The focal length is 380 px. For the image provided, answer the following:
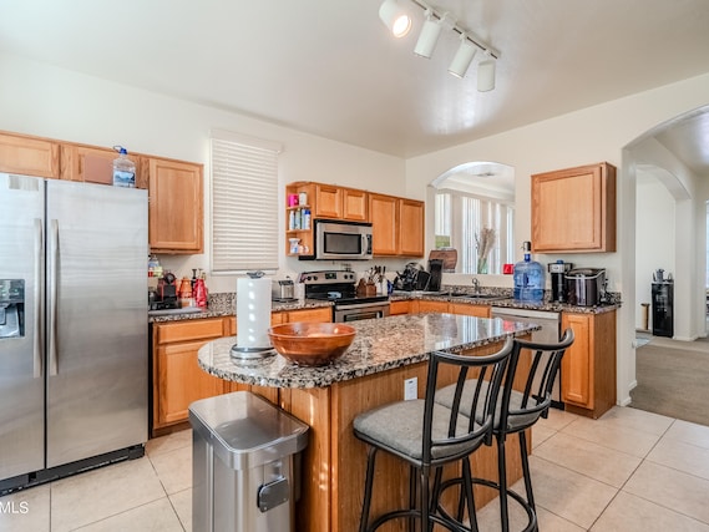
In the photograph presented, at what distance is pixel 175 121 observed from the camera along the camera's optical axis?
3334 millimetres

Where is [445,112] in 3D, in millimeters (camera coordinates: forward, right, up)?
(3768, 895, 1519)

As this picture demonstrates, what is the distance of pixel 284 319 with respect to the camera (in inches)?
131

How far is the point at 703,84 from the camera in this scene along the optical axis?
3.12 metres

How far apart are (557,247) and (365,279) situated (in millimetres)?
2097

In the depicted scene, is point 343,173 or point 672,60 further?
point 343,173

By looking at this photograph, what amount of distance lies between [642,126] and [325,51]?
2857mm

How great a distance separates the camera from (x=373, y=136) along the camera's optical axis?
4.47 meters

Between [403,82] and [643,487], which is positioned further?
[403,82]

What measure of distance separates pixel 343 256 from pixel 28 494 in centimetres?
312

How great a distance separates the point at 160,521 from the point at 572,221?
3.87 meters

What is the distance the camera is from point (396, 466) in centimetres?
159

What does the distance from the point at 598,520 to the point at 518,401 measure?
0.87 m

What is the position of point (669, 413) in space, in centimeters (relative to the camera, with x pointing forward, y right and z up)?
(336, 270, -126)

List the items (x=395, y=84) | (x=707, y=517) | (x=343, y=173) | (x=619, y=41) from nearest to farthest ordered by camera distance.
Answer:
(x=707, y=517), (x=619, y=41), (x=395, y=84), (x=343, y=173)

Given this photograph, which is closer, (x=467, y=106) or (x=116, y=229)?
(x=116, y=229)

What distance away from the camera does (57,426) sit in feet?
7.19

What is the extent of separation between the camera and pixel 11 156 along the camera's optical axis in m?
2.38

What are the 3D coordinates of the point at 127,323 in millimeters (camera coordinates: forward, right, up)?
(2435, -1513, -382)

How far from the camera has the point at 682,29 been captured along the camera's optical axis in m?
2.49

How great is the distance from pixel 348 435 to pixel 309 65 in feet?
8.42

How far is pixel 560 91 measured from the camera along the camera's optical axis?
3.34 m

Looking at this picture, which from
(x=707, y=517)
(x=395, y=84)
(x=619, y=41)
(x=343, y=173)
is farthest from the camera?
(x=343, y=173)
